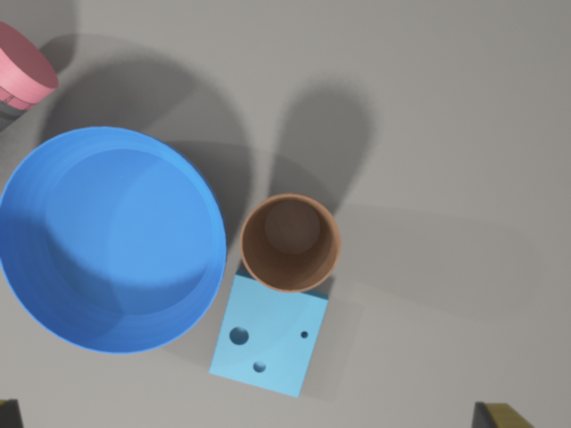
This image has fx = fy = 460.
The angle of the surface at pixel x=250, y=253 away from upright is 7°.
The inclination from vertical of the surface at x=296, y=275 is 10°.
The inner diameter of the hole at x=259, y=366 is 1 centimetre.
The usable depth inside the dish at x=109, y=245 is 3 centimetres.
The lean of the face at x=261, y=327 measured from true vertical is 90°.
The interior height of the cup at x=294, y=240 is 5 centimetres.
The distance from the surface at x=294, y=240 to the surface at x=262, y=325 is 6 centimetres.
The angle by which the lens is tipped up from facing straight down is 11°.
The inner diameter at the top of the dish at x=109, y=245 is 14 centimetres.
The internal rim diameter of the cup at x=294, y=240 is 5 centimetres.
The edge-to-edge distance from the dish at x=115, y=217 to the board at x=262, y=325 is 1 centimetre.
